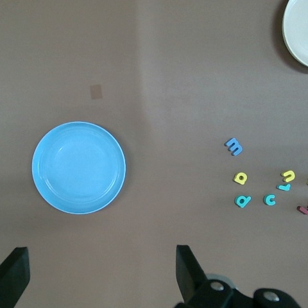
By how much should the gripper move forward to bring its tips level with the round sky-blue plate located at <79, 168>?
38.2 centimetres along the approach axis.
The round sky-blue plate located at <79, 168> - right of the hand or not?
No.
